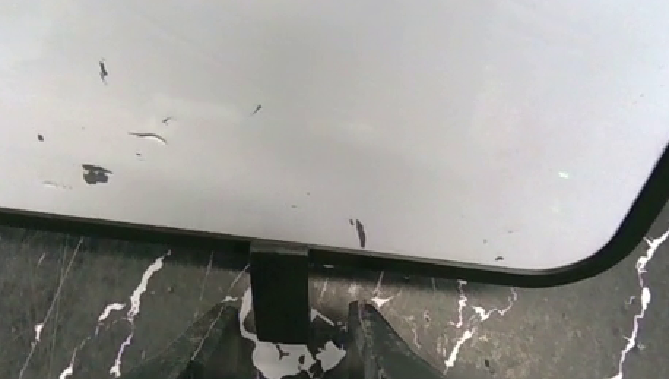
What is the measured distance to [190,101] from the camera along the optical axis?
0.12m

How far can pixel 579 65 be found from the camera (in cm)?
10.7

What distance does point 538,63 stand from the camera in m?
0.11

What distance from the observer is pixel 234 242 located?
0.491ft

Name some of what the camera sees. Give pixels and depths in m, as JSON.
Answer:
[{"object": "whiteboard", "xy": [288, 32], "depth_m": 0.109}]

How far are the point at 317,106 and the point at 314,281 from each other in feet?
0.22

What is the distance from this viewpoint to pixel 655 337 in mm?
171

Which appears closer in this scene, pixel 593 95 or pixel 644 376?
pixel 593 95

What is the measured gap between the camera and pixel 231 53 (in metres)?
0.11

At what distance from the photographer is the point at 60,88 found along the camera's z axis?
0.12 meters

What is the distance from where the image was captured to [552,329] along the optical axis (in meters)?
0.17

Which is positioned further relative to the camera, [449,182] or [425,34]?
[449,182]

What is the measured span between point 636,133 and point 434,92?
1.47 inches

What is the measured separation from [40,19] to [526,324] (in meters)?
0.14

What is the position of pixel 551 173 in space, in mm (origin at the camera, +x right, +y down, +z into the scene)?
(42, -3, 124)

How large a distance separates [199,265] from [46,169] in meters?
0.05

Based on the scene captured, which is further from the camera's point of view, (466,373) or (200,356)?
(466,373)

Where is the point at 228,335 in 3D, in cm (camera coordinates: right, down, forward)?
(-2.4, 3.2, 13.8)
